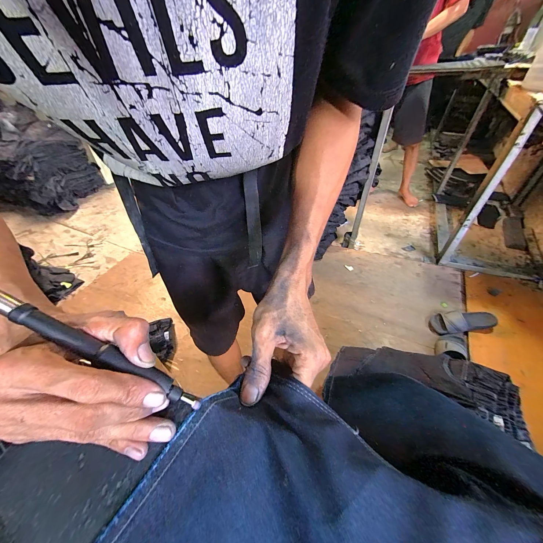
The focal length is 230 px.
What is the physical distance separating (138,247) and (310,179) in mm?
2043

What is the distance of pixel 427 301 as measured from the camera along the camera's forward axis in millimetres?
1393

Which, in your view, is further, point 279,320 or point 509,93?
point 509,93

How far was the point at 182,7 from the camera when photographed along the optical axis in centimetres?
13.2

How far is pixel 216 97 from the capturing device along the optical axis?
17.9 centimetres

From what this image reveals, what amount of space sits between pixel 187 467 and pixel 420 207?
2663 millimetres

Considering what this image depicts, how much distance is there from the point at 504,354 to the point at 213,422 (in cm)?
150.9

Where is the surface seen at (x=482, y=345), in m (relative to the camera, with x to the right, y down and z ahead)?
(1.036, 0.365, 1.153)

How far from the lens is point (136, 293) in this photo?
1608 millimetres

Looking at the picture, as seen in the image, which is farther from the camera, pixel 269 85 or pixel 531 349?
pixel 531 349

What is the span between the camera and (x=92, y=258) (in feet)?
6.11

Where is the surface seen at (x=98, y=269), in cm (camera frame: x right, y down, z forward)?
(-131.2, -1.3, 178.0)

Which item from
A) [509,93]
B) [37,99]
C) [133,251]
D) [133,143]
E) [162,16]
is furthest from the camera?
[133,251]

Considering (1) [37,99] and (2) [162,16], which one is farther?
(1) [37,99]

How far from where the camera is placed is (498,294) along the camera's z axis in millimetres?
1387

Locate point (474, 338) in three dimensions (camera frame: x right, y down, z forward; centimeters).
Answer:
(102.5, 33.6, 118.5)

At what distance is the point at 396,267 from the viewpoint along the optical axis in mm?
1568

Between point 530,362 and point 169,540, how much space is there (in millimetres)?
1603

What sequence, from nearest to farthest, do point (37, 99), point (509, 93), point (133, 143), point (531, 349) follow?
point (37, 99), point (133, 143), point (531, 349), point (509, 93)

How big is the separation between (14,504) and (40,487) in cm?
1.6

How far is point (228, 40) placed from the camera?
0.15 meters

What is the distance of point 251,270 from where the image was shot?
52.0cm

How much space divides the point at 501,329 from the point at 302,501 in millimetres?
1579
